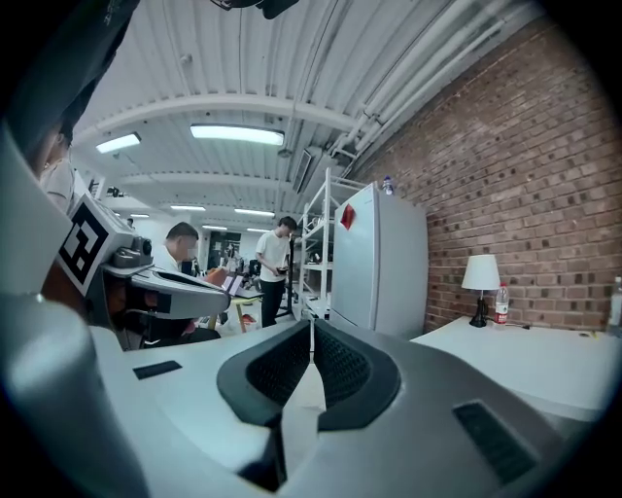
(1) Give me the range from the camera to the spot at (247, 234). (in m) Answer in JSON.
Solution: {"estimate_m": 4.097}
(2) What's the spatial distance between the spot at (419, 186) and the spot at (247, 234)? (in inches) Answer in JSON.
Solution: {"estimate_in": 163.8}
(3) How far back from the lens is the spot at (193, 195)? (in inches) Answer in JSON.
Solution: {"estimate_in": 136.8}
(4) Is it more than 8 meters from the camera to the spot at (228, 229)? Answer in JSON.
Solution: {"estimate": false}
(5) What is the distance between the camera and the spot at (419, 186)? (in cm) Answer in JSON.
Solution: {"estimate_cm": 106.4}
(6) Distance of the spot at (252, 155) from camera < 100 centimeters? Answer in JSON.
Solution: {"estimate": false}
